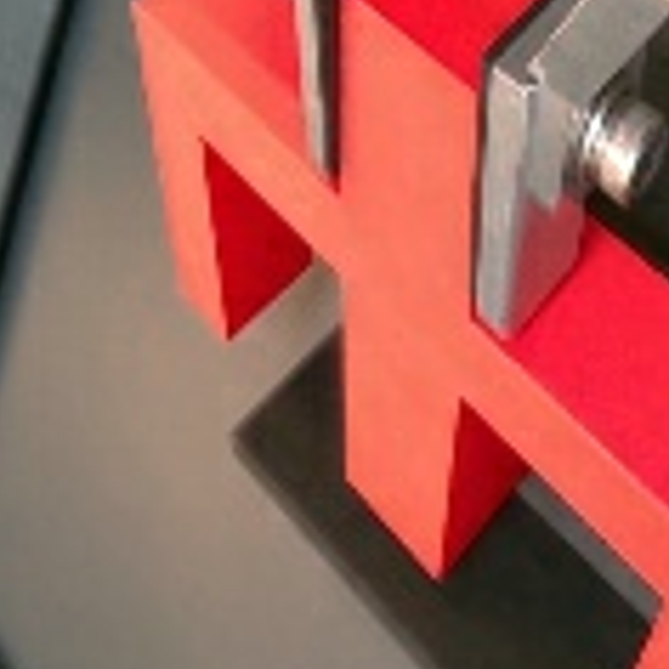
What's the z-distance of point (x=87, y=360) from the camera (millimeters)? Reply in plain English.
Answer:
The depth is 321 mm.
How far away from the viewer does the stem located at (x=416, y=172) sit (millimeters)? Reply in plain English.
Answer:
Roughly 138 mm.
Tell me the distance from the viewpoint to point (x=2, y=121). [millimeters] Reply in plain English.
Answer:
It's roughly 324 mm from the lens.
If I'm looking through this camera, how far away is point (x=133, y=65) (millimeters)? Reply in plain English.
Answer:
Looks like 306 mm.
